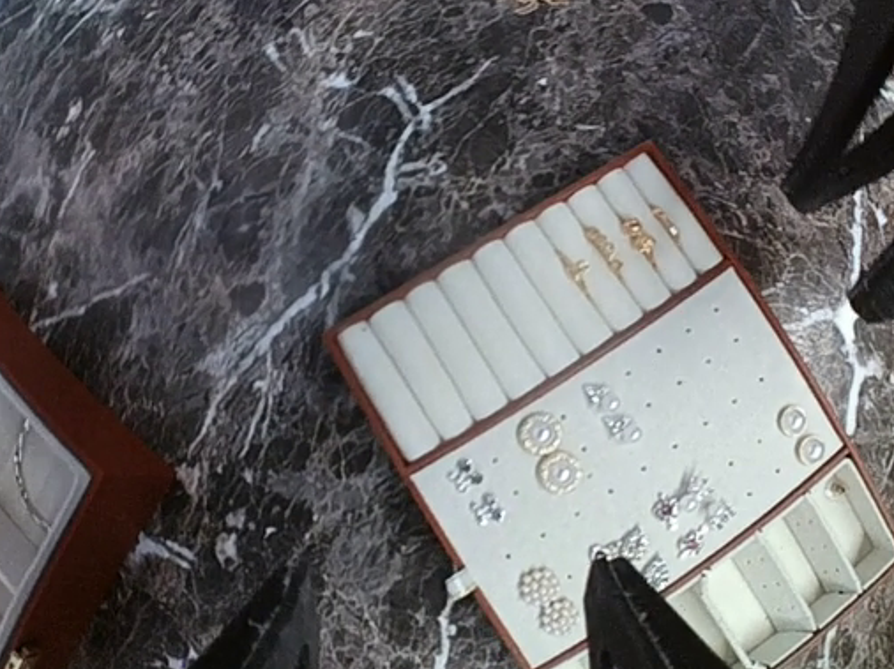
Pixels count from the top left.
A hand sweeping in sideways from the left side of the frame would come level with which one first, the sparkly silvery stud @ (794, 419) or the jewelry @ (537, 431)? the jewelry
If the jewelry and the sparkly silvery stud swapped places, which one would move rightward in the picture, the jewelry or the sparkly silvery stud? the jewelry
